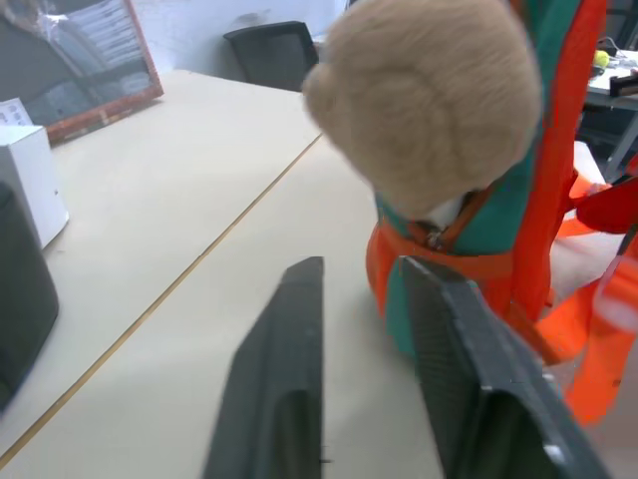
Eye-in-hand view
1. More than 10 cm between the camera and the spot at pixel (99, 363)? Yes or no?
yes
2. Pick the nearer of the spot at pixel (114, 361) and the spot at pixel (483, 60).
spot at pixel (483, 60)
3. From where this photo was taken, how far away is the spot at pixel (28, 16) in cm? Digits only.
46.5
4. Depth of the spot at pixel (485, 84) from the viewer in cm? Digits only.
9.7
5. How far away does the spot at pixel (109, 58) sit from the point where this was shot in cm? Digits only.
55.8
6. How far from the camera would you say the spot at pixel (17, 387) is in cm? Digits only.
23.3
